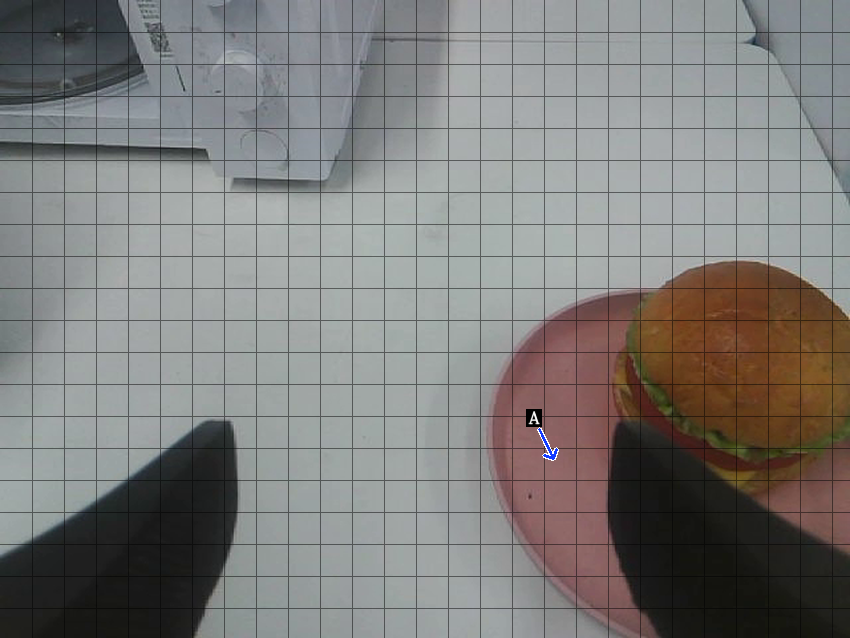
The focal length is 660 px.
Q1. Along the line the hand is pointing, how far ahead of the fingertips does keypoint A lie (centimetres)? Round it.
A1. Approximately 22 centimeters

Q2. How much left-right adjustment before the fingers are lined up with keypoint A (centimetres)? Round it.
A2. Right: 8 centimeters

